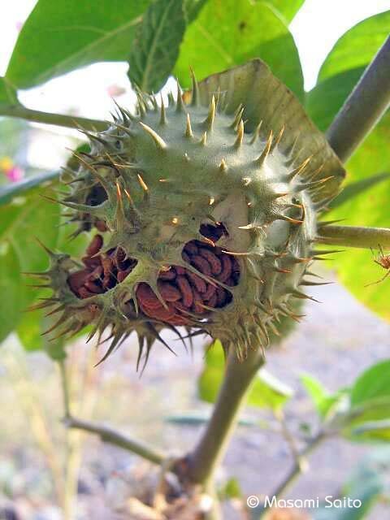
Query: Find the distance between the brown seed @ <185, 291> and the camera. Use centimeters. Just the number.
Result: 11.0
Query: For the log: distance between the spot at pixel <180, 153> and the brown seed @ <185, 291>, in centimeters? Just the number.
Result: 1.8
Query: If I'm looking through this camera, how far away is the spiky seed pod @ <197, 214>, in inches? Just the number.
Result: 4.2
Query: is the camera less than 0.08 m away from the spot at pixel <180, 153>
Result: No
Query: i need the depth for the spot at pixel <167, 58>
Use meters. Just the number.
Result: 0.139
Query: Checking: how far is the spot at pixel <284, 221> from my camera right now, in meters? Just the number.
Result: 0.111
